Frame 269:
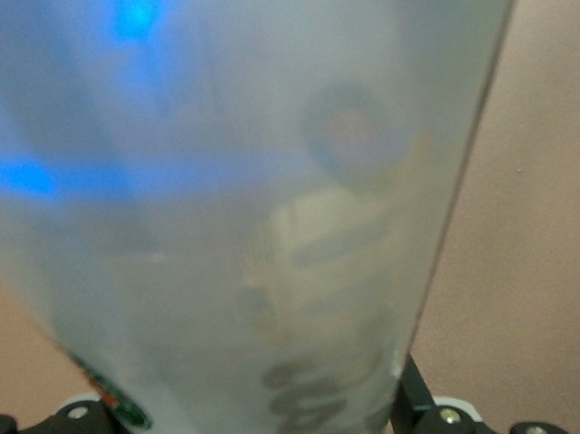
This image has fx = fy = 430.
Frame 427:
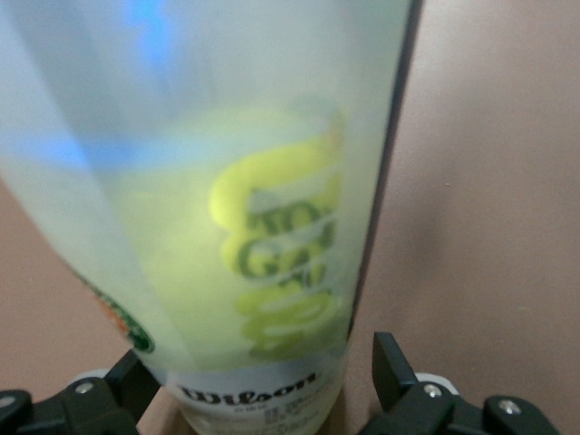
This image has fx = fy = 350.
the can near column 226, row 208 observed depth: 7.1 cm
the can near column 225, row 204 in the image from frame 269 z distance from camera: 9.7 cm
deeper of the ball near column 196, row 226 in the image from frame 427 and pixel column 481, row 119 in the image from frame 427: pixel column 481, row 119 in the image from frame 427
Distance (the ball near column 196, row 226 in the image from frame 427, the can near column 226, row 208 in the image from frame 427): 0.7 cm
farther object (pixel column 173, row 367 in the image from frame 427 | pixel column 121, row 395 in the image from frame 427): pixel column 121, row 395 in the image from frame 427
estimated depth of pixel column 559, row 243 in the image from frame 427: 22.9 cm
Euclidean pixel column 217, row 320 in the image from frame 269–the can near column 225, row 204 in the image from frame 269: 2.5 cm
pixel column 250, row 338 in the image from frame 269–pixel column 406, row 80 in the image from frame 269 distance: 10.5 cm
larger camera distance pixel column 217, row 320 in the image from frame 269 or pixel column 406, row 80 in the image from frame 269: pixel column 406, row 80 in the image from frame 269
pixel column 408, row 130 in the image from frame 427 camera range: 32.5 cm
